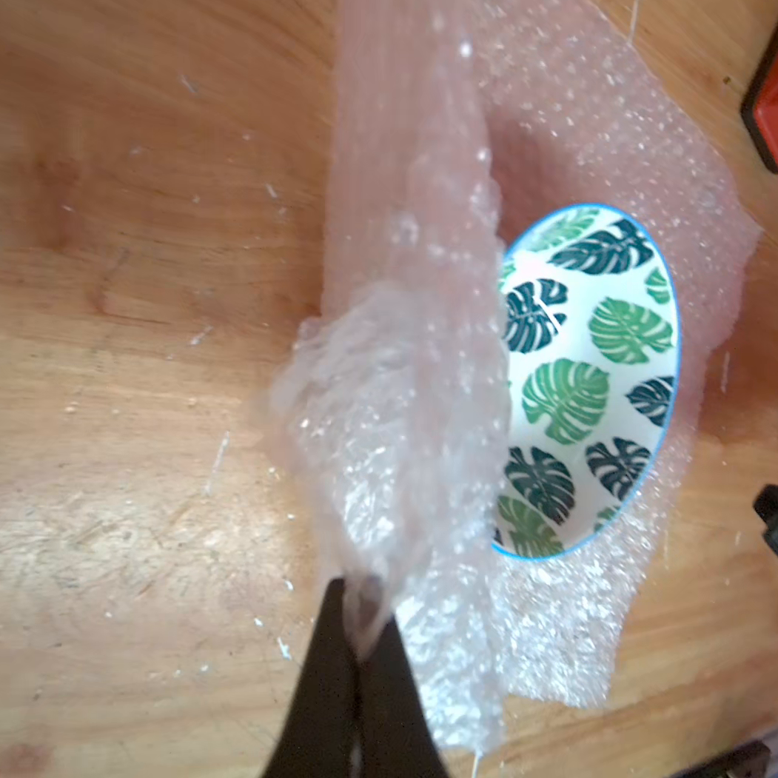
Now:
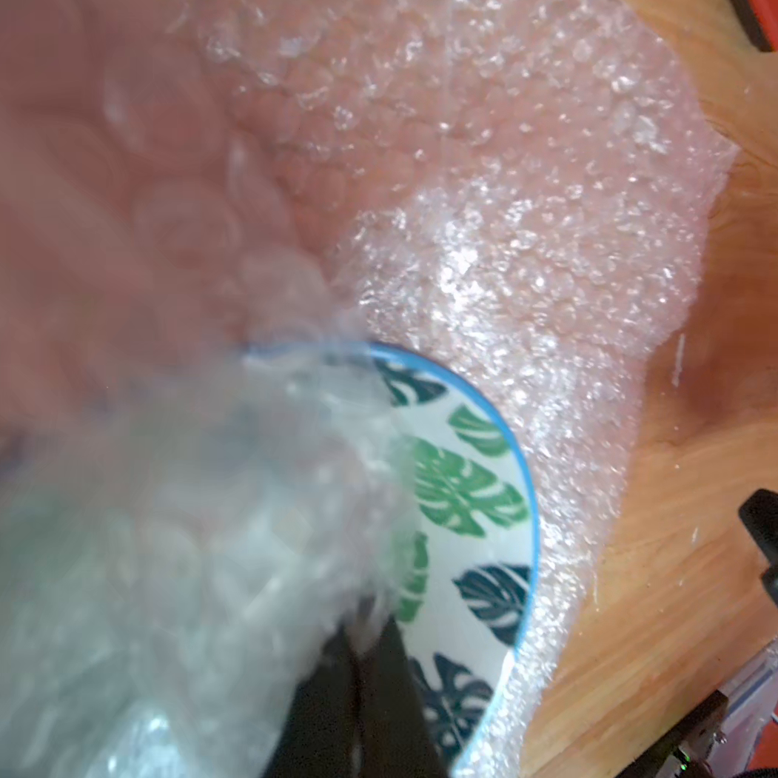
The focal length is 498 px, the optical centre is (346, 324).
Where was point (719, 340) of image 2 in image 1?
[752, 366]
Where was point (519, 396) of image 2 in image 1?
hidden
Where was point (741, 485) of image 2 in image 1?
hidden
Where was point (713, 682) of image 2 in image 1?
[756, 725]
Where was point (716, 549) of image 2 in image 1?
[755, 564]
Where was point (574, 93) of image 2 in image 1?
[674, 171]
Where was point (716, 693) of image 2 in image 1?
[759, 743]
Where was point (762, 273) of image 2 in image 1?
out of view
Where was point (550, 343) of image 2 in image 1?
hidden
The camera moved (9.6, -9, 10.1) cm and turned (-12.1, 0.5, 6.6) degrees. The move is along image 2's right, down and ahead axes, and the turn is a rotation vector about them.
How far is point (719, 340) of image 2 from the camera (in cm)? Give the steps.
Match in image 1: (752, 366)
Lens distortion: small
Without the rotation = (752, 366) rotated by (12.1, -0.5, -6.6) degrees = (747, 213)
Disparity in y = 213 − 340 = -127 px
Pixels from centre = 213 − 324 = -111 px
Depth = (focal length × move down − pixels from centre × move ahead) / disparity = (498 × (-9) − (-111) × 10.1) / (-127) = (-4482 − (-1121.1)) / (-127) = -3360.9 / (-127) = 26.5 cm
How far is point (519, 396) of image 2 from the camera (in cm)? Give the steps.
Match in image 1: hidden, so can't triangulate
Depth by eye ≈ 17.5 cm
